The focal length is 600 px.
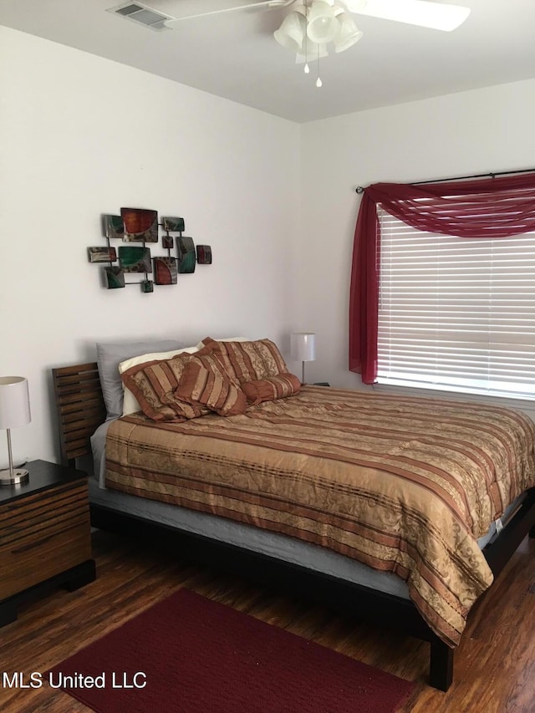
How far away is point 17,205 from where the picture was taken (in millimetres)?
2984

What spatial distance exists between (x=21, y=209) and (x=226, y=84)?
162 centimetres

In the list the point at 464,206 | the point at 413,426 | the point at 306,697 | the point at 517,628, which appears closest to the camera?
the point at 306,697

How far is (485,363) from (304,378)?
1.50 m

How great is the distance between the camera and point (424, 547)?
6.73 ft

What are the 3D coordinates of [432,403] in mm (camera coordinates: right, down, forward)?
(942, 267, 3424)

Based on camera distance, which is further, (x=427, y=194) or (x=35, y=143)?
(x=427, y=194)

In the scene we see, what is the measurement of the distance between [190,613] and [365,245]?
2.96m

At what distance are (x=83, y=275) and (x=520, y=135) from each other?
286cm

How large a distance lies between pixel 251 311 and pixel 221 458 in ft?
6.73

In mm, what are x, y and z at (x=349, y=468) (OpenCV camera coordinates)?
(322, 437, 2344)

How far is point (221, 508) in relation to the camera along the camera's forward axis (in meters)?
2.63

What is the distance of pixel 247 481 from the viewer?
255 centimetres

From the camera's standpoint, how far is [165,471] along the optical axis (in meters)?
2.83

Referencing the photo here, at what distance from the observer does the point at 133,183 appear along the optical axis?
11.7 ft

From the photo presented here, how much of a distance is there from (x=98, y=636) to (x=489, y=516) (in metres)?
1.66

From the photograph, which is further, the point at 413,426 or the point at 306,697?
the point at 413,426

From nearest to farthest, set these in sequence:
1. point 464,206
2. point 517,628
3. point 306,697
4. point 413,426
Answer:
point 306,697
point 517,628
point 413,426
point 464,206

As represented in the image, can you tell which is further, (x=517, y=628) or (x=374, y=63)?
(x=374, y=63)

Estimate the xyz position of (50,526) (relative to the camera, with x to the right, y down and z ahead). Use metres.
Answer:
(-0.96, 0.75, 2.64)

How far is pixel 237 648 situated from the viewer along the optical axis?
2357 millimetres

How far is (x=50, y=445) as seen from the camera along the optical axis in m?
3.22

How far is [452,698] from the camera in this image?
2074 millimetres
